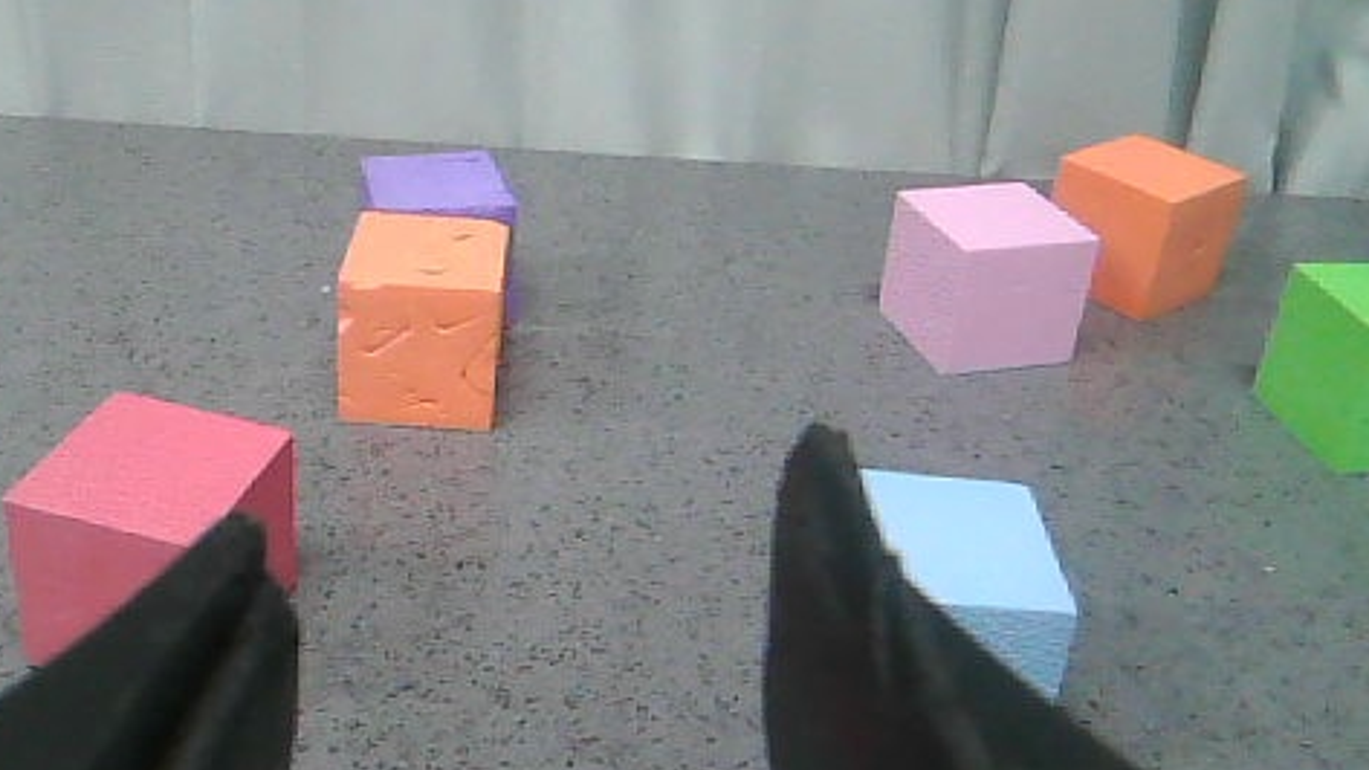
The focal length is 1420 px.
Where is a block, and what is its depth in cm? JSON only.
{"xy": [143, 473], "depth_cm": 40.9}
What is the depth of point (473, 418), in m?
0.545
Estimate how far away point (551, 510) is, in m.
0.504
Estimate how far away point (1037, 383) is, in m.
0.600
